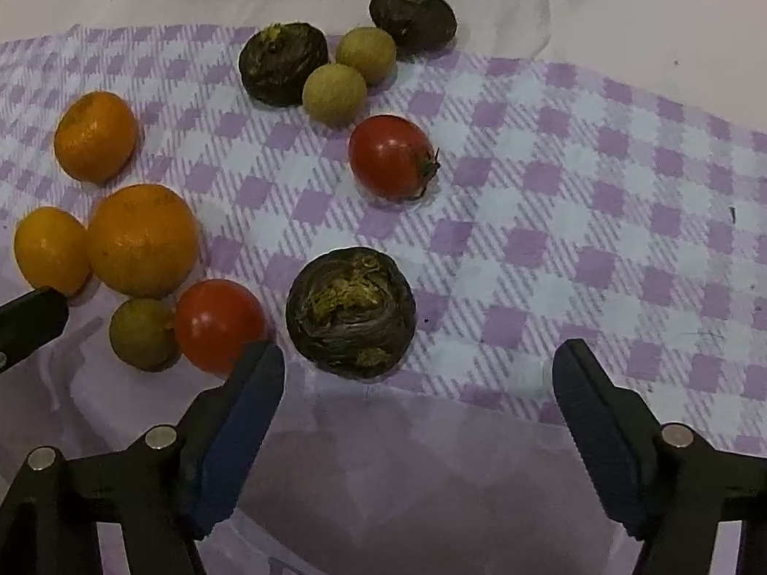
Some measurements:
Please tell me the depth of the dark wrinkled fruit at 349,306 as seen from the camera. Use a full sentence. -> Along the camera's viewing axis, the dark wrinkled fruit at 349,306 is 0.122 m out.
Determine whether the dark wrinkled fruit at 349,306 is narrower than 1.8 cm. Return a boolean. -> false
